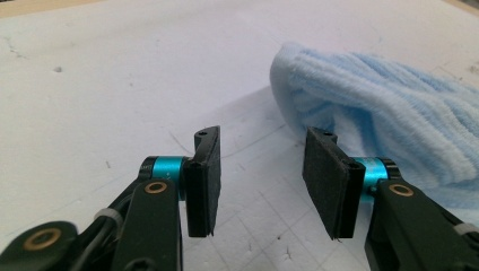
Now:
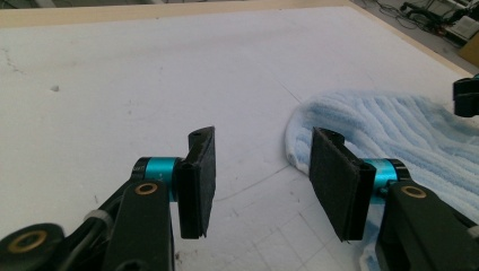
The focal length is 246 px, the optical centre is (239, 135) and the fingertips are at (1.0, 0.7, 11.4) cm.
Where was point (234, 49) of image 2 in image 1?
[230, 14]
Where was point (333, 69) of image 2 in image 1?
[334, 24]
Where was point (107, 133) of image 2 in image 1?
[112, 105]
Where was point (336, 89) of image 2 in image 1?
[336, 47]
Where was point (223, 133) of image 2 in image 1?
[223, 96]
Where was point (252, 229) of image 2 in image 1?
[259, 181]
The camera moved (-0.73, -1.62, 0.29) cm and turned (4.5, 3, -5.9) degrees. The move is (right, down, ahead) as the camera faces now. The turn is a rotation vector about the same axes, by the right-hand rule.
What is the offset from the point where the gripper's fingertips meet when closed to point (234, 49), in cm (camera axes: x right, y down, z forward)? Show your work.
In image 1: (230, 14)
Lens distortion: small
Without the rotation = (230, 14) rotated by (-4.5, -3, 5.9) degrees = (229, 36)
Shift in y = 36 - 49 = -13 px
Pixels from centre = 36 - 135 = -99 px
Depth = (focal length × move down - pixels from centre × move ahead) / shift = (246 × (-1.62) - (-99) × 0.29) / (-13) = (-398.52 - (-28.71)) / (-13) = -369.81 / (-13) = 28.4 cm
Right of the camera = (x - centre x) × depth / focal length = (234 - 239) × 28.4 / 246 = -0.6 cm
Down from the camera = (y - centre y) × depth / focal length = (49 - 135) × 28.4 / 246 = -9.9 cm
From the fingertips = (right, down, depth) - fingertips = (-0.6, -9.9, 28.4) - (1.0, 0.7, 11.4) = (-1.6, -10.6, 17.0) cm
Would the fingertips close on that exact spot? no
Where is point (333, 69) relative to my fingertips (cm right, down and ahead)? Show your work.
In image 1: (334, 24)
Lens distortion: small
Without the rotation = (334, 24) rotated by (-4.5, -3, 5.9) degrees = (326, 57)
Shift in y = 57 - 69 = -12 px
Pixels from centre = 57 - 135 = -78 px
Depth = (focal length × move down - pixels from centre × move ahead) / shift = (246 × (-1.62) - (-78) × 0.29) / (-12) = (-398.52 - (-22.62)) / (-12) = -375.9 / (-12) = 31.3 cm
Right of the camera = (x - centre x) × depth / focal length = (333 - 239) × 31.3 / 246 = 12.0 cm
Down from the camera = (y - centre y) × depth / focal length = (69 - 135) × 31.3 / 246 = -8.4 cm
From the fingertips = (right, down, depth) - fingertips = (12.0, -8.4, 31.3) - (1.0, 0.7, 11.4) = (11.0, -9.1, 19.9) cm
Would the fingertips close on that exact spot? no
